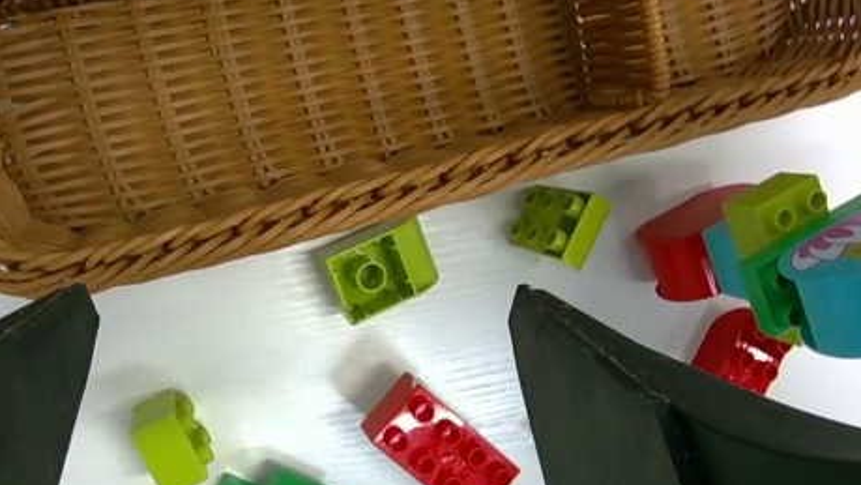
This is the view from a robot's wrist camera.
- Panning a tight window horizontally from the long red brick near (440, 444) toward the tiny yellow-green cube near (175, 442): is that a pan to the left or right?
- left
- Would cropping away the left half of this picture keep the tiny yellow-green cube near (175, 442) in view?
- no
- If the image were rotated 180 degrees, which side would the brown wicker tray near (289, 206) be on, left or right?
- right
